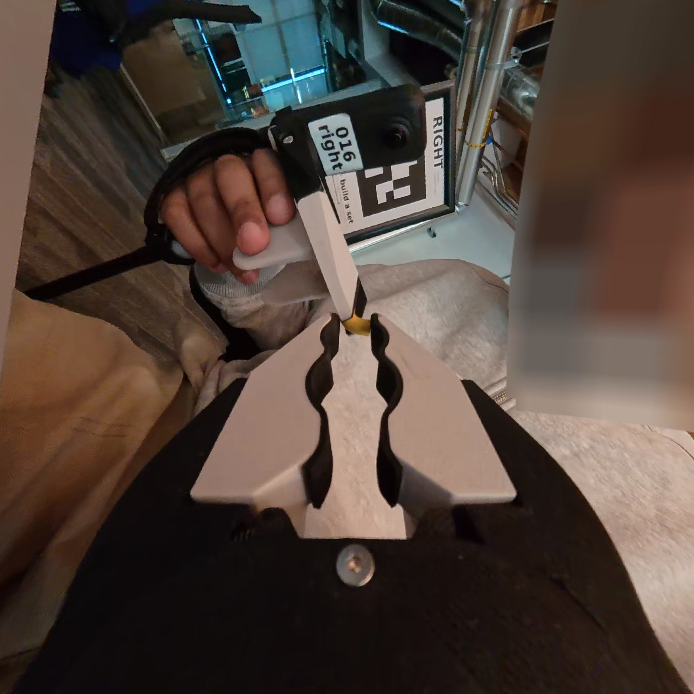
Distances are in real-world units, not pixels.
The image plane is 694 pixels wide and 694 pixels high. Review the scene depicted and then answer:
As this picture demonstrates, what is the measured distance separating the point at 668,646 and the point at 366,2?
4.77 metres

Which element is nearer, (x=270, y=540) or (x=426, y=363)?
(x=270, y=540)

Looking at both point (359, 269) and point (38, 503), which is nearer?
point (38, 503)

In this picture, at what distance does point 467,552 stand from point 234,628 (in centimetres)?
3.6

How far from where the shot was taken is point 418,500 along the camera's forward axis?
7.0 cm

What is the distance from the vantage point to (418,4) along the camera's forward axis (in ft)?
9.53

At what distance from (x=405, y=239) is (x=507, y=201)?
101.3 centimetres

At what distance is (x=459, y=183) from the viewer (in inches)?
113.96

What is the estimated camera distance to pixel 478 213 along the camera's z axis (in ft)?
10.43

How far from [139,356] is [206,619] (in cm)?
23.4

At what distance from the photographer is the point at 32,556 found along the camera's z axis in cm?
14.1

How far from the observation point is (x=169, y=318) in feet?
5.78

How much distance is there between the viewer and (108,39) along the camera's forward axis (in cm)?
143.5

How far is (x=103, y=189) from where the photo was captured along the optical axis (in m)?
1.78

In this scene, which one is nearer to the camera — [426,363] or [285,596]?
[285,596]

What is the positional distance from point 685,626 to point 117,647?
27.8 cm

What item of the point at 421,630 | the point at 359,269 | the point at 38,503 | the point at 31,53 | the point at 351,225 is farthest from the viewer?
the point at 351,225

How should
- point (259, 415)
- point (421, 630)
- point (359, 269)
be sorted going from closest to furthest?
1. point (421, 630)
2. point (259, 415)
3. point (359, 269)

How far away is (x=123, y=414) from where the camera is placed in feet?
0.63

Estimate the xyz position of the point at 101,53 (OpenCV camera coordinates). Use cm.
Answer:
(-127.3, -153.7, 173.4)

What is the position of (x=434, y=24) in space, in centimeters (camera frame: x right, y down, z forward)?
(76.3, -275.4, 269.8)

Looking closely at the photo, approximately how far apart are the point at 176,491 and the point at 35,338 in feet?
0.54

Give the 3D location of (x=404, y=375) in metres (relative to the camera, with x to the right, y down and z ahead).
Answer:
(0.018, 0.009, 0.096)
